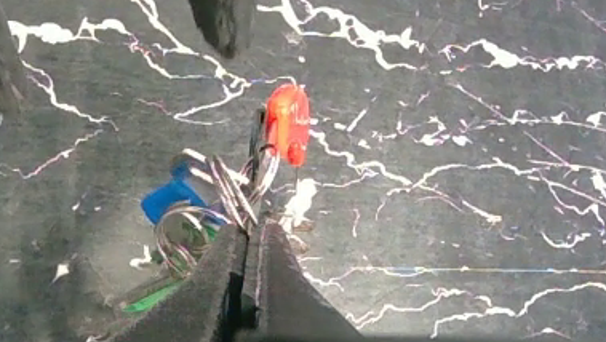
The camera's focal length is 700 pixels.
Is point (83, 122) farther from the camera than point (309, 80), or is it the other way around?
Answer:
Point (309, 80)
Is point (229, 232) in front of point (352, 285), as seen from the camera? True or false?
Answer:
True
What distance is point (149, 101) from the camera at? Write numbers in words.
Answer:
Thirty centimetres
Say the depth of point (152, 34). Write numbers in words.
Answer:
Thirty centimetres
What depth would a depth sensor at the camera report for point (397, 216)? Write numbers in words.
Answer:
Thirty-five centimetres
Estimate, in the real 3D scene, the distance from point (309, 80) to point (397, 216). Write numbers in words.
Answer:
Eight centimetres
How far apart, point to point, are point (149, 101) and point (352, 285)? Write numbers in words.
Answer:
Twelve centimetres
